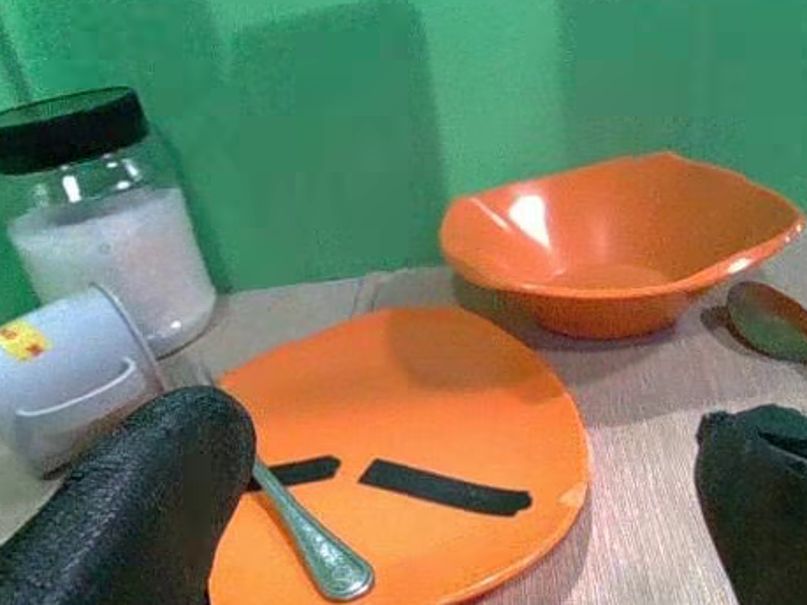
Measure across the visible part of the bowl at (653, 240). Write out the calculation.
True span ~ 17.3 cm
Endpoints: (475, 282), (795, 207)
Span in the image = sqrt((795 - 475)**2 + (282 - 207)**2) = 329 px
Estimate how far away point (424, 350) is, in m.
0.401
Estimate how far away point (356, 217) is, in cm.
49.4
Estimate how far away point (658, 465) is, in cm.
31.7
